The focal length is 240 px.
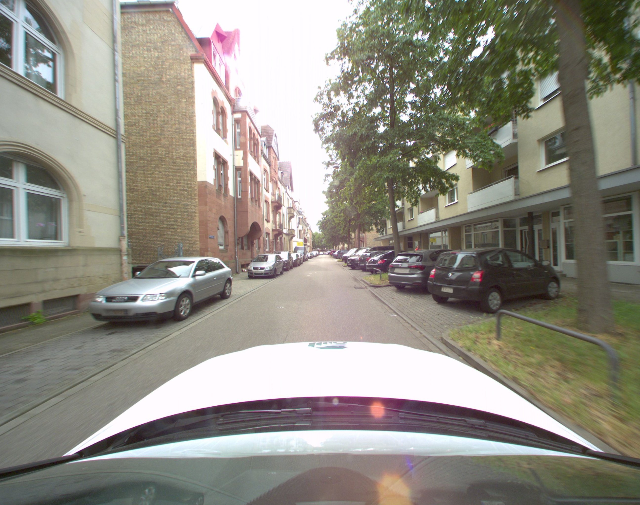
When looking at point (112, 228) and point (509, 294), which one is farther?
point (112, 228)

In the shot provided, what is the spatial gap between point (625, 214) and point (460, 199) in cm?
934

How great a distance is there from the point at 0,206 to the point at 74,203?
47.5 inches

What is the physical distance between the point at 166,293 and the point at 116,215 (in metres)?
4.42

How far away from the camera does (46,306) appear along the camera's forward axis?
5558 mm

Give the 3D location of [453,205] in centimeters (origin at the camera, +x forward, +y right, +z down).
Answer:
(1789, 964, -336)

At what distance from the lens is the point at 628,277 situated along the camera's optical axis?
25.4 ft

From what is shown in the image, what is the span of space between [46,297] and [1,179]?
2.62 meters

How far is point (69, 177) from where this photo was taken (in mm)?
6196

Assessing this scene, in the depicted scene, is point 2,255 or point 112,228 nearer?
point 2,255

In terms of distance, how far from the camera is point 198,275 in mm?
6401

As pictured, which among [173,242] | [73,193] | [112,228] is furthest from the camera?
[173,242]

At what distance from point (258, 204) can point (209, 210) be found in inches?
285

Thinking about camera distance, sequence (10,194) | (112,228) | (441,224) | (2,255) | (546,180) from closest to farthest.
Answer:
(2,255) → (10,194) → (112,228) → (546,180) → (441,224)

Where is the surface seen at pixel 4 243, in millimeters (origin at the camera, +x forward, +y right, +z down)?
(5043, -6733, -169)

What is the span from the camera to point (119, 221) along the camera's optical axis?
7614 mm

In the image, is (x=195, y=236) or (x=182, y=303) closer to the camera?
(x=182, y=303)

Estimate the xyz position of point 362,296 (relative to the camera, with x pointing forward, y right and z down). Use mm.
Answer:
(8102, 1278, 1529)

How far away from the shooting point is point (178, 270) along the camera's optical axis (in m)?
7.28

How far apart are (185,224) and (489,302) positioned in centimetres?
1417

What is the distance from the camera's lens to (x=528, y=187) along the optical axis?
11294 mm

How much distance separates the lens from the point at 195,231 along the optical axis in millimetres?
13369

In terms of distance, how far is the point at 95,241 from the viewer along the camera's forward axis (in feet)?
22.3
